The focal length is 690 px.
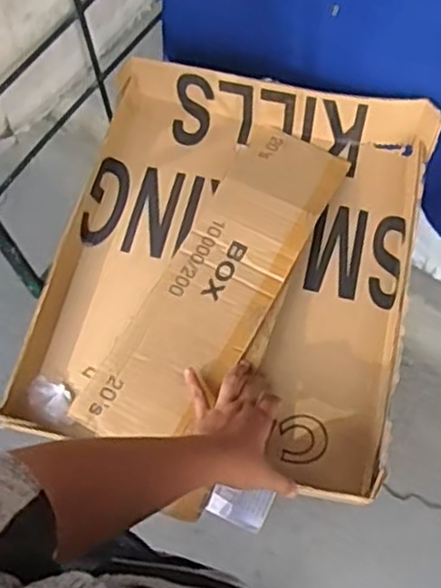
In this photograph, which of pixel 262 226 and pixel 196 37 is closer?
pixel 262 226

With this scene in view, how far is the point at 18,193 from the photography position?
1.629 m

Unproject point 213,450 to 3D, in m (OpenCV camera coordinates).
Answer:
(-0.005, 0.130, 0.604)

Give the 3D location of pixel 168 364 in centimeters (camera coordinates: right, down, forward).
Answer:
(-5.4, 7.4, 75.9)

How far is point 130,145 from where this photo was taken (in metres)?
0.894

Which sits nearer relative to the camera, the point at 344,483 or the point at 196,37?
the point at 344,483

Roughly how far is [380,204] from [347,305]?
141 mm

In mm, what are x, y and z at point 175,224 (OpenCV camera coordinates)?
(-56, -88, 862)

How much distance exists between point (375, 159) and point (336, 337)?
0.804 feet

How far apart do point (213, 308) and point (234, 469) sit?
0.700 feet

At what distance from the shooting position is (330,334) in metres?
0.816

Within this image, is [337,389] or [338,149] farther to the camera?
[338,149]

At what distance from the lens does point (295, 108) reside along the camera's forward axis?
33.73 inches

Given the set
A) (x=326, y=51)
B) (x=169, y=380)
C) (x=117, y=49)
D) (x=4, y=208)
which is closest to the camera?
(x=169, y=380)

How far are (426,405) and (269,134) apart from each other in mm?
764

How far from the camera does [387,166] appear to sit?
87.9cm

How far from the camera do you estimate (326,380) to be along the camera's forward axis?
79.5cm

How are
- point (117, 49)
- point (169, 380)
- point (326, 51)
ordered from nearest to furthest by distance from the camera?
point (169, 380) < point (326, 51) < point (117, 49)

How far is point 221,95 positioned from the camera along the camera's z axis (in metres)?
0.885

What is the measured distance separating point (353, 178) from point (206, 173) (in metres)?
0.190

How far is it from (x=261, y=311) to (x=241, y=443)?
0.603 ft

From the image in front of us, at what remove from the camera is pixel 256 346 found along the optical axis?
30.44 inches

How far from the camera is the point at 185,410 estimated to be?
0.732 m
